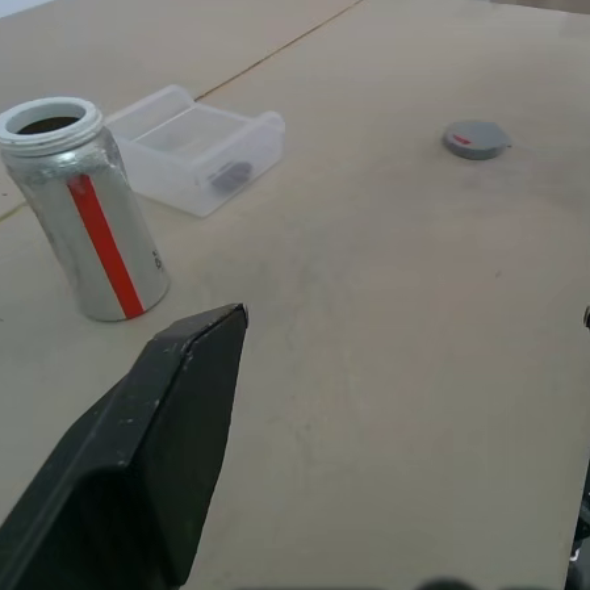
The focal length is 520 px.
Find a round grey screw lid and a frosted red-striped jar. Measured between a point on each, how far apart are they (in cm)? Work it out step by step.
Round grey screw lid: pixel (472, 139), depth ≈ 40.2 cm
Frosted red-striped jar: pixel (61, 155), depth ≈ 22.1 cm
Difference in the image plane ≈ 22.1 cm
Depth difference = 40.2 - 22.1 = 18.1 cm
Distance = sqrt(difference in the image plane^2 + depth difference^2) = sqrt(22.1^2 + 18.1^2) = 28.6 cm
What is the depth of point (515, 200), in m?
0.352
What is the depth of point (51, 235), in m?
0.241
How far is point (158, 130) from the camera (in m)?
0.397
